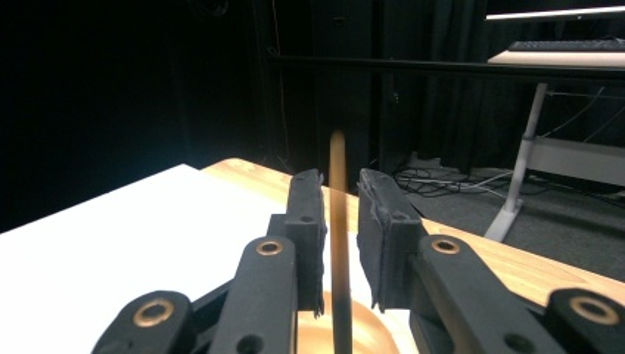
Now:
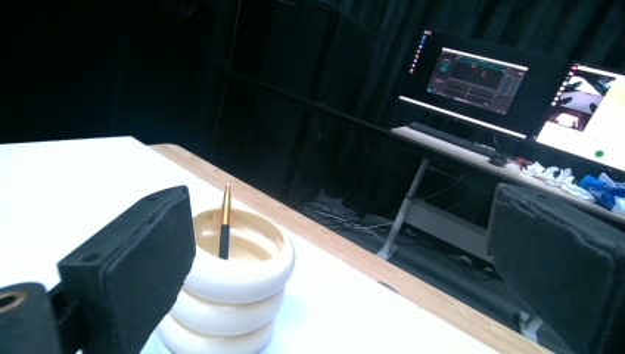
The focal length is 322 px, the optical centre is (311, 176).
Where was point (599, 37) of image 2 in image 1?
out of view
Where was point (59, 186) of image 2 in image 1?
[100, 256]
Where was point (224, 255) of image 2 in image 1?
out of view
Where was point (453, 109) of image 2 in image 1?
[568, 7]
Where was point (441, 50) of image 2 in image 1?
out of view
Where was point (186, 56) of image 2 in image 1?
[235, 56]
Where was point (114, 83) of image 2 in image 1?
[177, 106]
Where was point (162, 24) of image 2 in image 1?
[203, 31]
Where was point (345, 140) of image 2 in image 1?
[427, 92]
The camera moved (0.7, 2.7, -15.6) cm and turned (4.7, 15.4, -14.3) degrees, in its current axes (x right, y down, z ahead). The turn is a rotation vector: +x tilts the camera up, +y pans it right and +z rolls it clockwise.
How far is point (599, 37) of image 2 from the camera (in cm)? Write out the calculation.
In image 1: out of view, so can't triangulate
Estimated depth ≈ 153.0 cm
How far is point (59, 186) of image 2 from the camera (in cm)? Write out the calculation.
In image 1: (100, 256)
Lens distortion: small
Without the rotation = (100, 256) rotated by (-4.7, -15.4, 14.3) degrees = (-84, 226)
Disparity in x = -84 − 59 = -143 px
Pixels from centre = -84 − 311 = -395 px
Depth = (focal length × move right − pixels from centre × move ahead) / disparity = (322 × 0.7 − (-395) × (-15.6)) / (-143) = (225.4 − 6162) / (-143) = -5936.6 / (-143) = 41.5 cm
